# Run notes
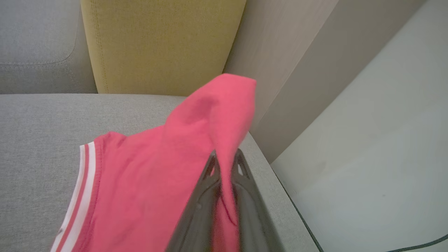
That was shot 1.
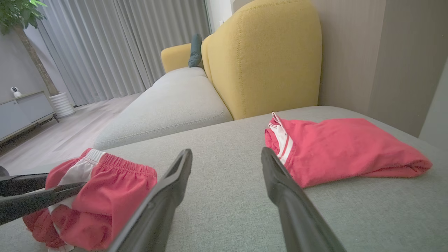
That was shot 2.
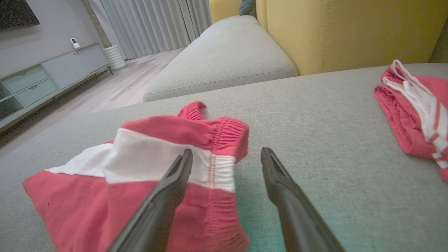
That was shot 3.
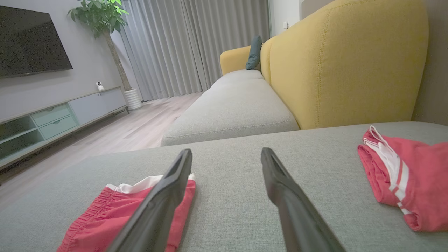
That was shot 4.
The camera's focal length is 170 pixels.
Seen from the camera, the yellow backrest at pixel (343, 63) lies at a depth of 450mm.
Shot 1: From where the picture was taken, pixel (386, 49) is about 364mm away.
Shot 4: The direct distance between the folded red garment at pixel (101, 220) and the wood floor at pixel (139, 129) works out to 2048mm.
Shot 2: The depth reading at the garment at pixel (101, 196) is 174mm.
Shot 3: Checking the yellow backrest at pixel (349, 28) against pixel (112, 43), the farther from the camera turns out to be pixel (112, 43).
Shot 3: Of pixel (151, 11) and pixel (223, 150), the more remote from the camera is pixel (151, 11).
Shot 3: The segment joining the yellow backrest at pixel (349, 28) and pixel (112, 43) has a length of 4128mm.
